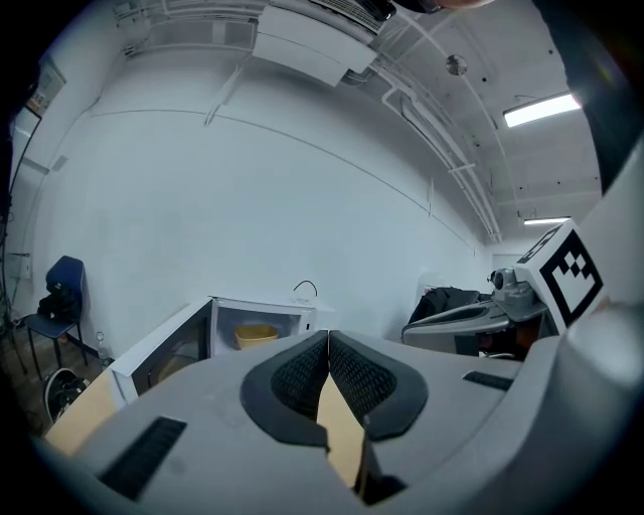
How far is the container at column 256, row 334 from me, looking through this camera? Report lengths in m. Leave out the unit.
0.53
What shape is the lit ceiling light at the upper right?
A long rectangle
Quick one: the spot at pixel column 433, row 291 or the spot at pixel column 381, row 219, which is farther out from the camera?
spot at pixel column 381, row 219
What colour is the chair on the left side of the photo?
Dark blue
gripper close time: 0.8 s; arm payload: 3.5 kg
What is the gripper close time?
0.8 s
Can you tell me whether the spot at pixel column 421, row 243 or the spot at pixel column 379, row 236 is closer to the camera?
spot at pixel column 379, row 236
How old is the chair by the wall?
The photo can't show its age
